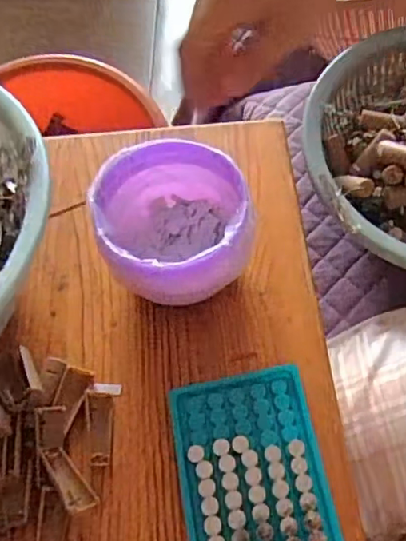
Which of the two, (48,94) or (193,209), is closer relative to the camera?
(193,209)

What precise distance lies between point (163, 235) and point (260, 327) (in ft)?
0.359

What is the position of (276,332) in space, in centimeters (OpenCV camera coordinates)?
(5.7, 4.7, 43.0)

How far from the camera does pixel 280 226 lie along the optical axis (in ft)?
1.571

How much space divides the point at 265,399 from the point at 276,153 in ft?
0.745

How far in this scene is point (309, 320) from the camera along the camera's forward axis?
428 mm

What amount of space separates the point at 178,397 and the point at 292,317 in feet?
0.344

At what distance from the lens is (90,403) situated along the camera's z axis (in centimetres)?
41.1

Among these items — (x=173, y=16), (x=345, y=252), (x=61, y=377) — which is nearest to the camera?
(x=61, y=377)

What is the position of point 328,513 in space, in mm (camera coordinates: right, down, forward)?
(82, 158, 362)

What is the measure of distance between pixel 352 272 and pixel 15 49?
134.2 centimetres

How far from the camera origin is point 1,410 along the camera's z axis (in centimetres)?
39.5

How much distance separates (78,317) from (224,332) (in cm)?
11.3

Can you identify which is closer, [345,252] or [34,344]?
[34,344]

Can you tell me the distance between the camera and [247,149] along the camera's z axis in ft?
1.664

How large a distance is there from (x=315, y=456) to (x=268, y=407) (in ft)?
0.155

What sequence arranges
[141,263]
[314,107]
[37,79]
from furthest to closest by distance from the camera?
[37,79] > [314,107] > [141,263]

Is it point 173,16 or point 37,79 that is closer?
point 37,79

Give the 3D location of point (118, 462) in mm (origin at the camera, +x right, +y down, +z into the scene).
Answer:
(-56, 130, 392)

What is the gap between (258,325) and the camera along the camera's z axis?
1.429 feet

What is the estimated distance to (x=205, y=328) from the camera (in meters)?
0.443

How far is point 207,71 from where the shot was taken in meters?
0.321

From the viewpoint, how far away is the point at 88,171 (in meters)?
0.551
